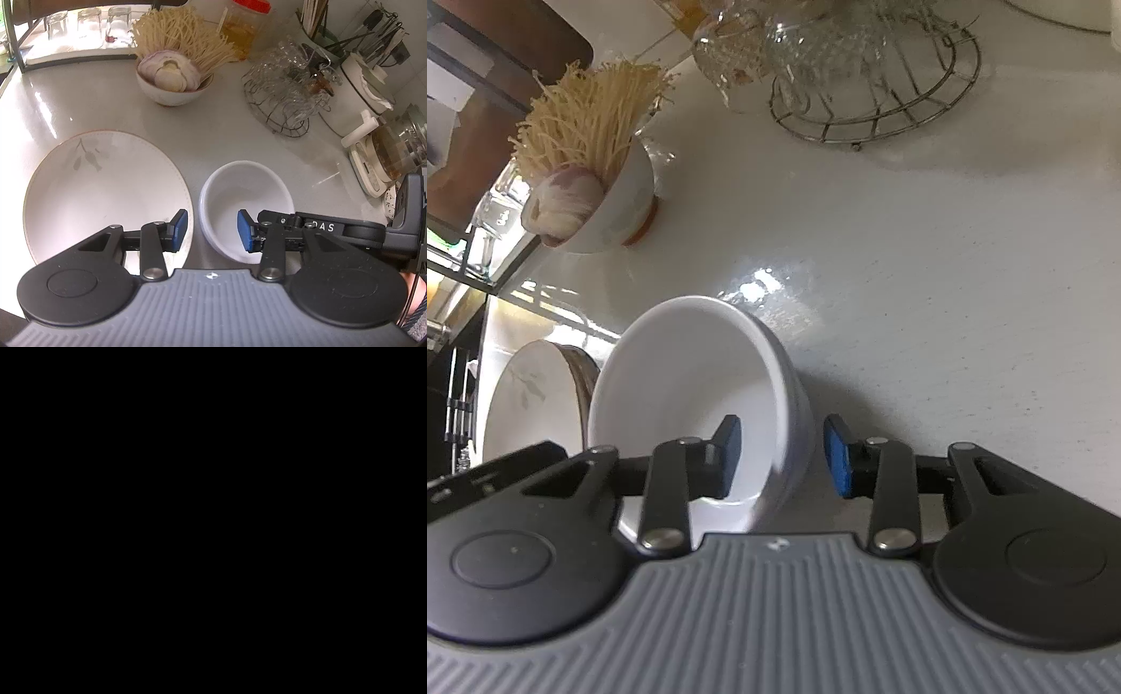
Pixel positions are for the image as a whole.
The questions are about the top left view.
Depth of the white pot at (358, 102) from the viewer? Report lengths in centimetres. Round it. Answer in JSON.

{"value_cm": 35}

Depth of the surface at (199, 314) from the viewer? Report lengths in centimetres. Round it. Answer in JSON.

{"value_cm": 4}

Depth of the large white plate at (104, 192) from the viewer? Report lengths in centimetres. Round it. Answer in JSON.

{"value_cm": 21}

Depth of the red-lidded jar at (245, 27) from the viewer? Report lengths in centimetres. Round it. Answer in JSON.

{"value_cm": 35}

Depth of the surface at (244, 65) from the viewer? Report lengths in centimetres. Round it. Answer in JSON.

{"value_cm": 43}

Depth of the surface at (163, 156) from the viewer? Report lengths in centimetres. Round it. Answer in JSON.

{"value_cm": 21}

